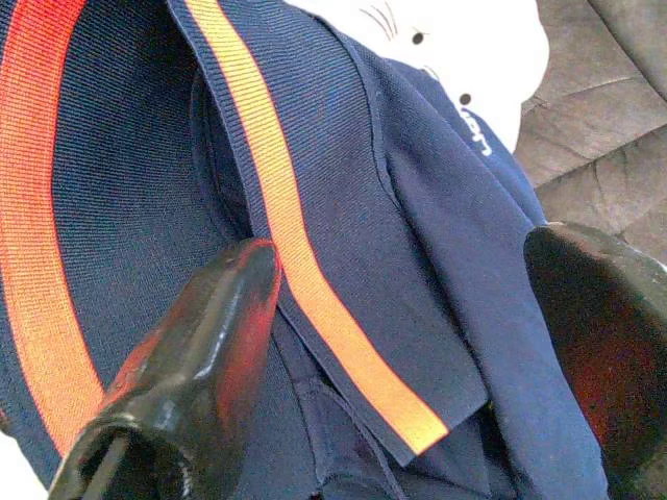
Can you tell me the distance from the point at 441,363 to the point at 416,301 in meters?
0.019

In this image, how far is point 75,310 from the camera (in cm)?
9.5

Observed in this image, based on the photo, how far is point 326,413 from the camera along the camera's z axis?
115mm

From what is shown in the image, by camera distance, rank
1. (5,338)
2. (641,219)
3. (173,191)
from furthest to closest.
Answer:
(641,219) → (173,191) → (5,338)

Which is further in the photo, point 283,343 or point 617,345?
point 283,343

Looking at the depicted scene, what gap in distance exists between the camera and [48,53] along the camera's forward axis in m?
0.087

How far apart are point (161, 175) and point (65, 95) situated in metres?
0.029

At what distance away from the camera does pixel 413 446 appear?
11.1cm

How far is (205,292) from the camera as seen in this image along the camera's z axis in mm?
69

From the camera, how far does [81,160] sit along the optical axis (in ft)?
0.315

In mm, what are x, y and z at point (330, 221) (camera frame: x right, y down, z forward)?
(-1, -7, 118)

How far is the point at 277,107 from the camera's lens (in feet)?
0.335

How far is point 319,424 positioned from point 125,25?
0.110 m

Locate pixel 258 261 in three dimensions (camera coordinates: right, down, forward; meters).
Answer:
(-0.014, 0.003, 0.081)

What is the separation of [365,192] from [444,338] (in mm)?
49

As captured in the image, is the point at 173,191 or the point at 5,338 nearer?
the point at 5,338

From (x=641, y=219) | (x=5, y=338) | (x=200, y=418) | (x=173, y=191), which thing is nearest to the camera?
(x=200, y=418)

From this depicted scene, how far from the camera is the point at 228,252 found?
86mm

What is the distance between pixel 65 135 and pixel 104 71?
0.056 feet

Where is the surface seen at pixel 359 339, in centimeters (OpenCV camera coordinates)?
(0.7, 2.6, 11.7)

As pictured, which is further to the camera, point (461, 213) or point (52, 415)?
point (461, 213)

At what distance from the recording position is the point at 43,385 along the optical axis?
0.298 feet
